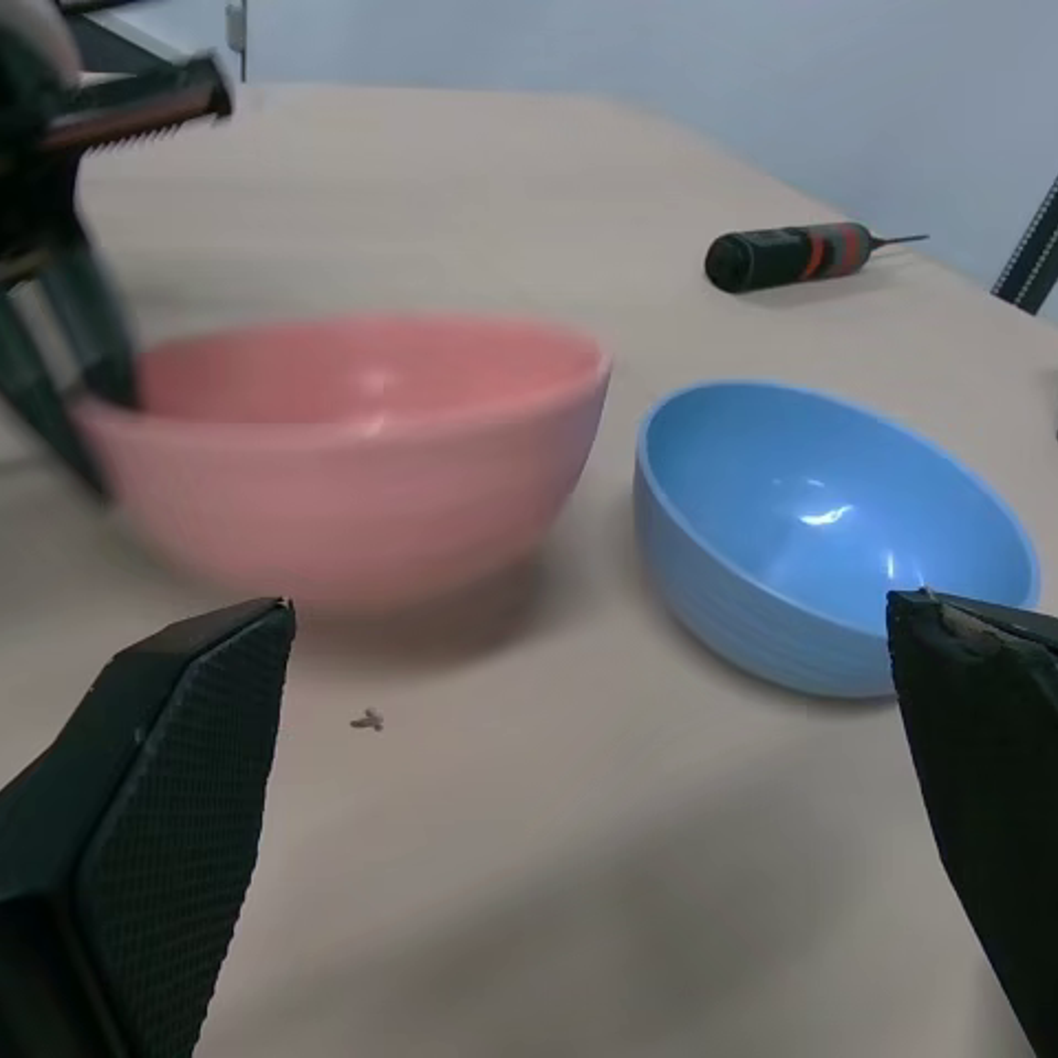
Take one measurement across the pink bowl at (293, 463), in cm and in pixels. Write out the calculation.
Physical span ≈ 12.2 cm
Edge pixels: (102, 463), (583, 463)
Span in pixels = 583 − 102 = 481 px
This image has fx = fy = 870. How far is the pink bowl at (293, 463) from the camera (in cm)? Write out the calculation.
Depth = focal length × physical span ÷ span in pixels = 870 × 12.2 ÷ 481 = 22.1 cm
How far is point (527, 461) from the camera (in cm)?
21.9
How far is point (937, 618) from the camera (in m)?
0.091
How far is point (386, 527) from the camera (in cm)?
20.7
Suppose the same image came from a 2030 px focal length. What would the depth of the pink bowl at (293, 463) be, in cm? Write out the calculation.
Depth = focal length × physical span ÷ span in pixels = 2030 × 12.2 ÷ 481 = 51.5 cm
